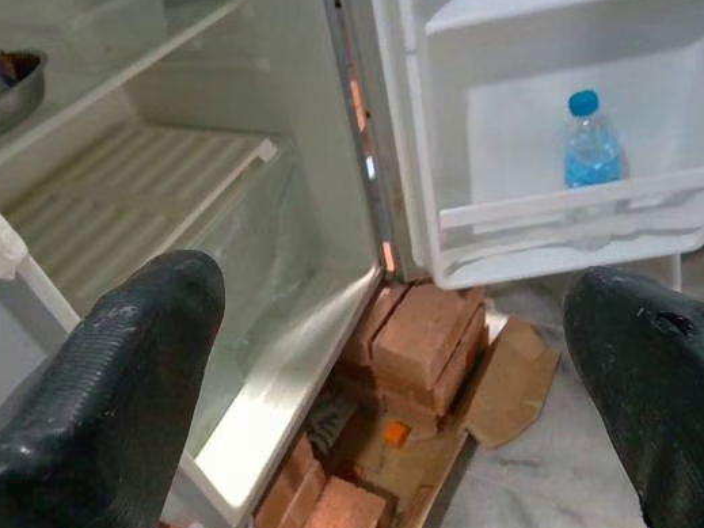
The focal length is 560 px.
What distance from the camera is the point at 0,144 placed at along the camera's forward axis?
411 millimetres

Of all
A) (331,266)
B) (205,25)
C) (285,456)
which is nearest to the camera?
(205,25)

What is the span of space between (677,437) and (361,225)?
2.417ft

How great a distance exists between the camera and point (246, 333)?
72.1cm

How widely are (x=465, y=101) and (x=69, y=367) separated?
641 mm

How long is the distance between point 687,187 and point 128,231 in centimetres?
63.2

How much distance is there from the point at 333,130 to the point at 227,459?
0.421 meters

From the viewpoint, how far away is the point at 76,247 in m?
0.580

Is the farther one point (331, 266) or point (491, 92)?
point (331, 266)

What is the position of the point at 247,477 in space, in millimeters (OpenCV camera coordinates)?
(-118, 241, 627)

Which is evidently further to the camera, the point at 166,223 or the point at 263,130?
the point at 263,130

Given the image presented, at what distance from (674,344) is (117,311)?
72 millimetres

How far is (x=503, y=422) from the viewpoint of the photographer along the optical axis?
843 mm

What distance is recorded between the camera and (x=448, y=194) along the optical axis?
734 millimetres

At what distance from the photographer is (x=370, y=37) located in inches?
22.99

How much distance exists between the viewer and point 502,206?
647mm

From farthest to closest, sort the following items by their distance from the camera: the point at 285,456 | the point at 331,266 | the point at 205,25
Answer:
1. the point at 331,266
2. the point at 285,456
3. the point at 205,25

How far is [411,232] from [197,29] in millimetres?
375

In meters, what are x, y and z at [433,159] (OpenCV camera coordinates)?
(0.092, -0.118, 0.615)

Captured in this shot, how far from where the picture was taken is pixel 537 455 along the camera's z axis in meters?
0.844

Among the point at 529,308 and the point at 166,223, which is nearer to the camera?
the point at 166,223

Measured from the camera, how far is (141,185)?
0.651 m

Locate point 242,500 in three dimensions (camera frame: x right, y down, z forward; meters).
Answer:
(-0.121, 0.260, 0.609)
